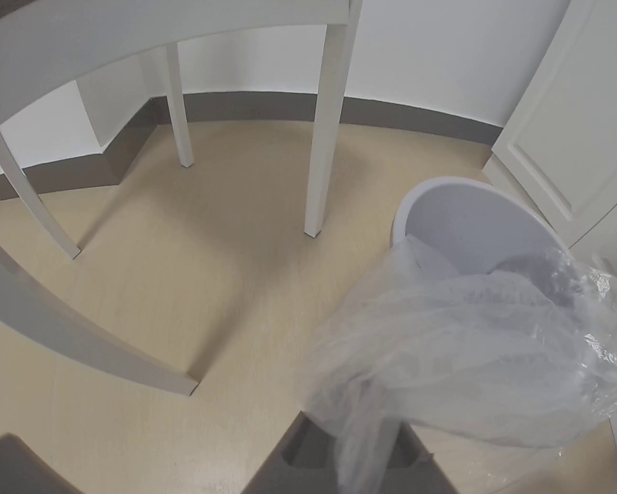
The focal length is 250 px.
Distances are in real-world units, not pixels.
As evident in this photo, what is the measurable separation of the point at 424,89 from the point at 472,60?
0.641 ft

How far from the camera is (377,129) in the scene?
30.13 inches

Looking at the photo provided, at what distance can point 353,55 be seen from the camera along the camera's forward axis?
23.10 inches

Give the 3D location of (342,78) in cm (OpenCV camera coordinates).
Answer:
(3.5, -19.7, 25.2)

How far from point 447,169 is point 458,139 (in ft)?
0.910

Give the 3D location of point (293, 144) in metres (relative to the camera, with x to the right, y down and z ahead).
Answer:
(-0.046, -0.285, 0.662)

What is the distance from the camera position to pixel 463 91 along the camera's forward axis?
65.4cm

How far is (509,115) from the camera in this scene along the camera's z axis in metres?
0.708

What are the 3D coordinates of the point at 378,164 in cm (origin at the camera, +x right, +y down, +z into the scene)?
(18.9, -22.9, 64.0)

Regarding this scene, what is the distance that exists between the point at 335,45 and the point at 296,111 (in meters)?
0.549

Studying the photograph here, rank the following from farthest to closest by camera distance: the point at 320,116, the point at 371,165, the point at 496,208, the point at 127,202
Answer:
the point at 371,165 → the point at 127,202 → the point at 320,116 → the point at 496,208

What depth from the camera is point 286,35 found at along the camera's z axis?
0.534 metres

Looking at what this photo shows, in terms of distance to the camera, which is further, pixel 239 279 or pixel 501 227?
pixel 239 279

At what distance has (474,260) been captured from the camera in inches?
11.45

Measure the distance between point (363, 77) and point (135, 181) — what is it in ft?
2.252

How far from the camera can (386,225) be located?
0.509 metres

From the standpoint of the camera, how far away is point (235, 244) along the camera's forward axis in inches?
17.76

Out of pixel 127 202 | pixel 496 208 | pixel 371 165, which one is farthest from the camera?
pixel 371 165

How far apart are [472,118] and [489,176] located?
0.269 m

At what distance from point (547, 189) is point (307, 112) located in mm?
729

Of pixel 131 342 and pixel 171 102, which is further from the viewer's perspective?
pixel 171 102

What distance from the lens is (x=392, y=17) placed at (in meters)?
0.489

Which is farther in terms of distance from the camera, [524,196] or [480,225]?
[524,196]
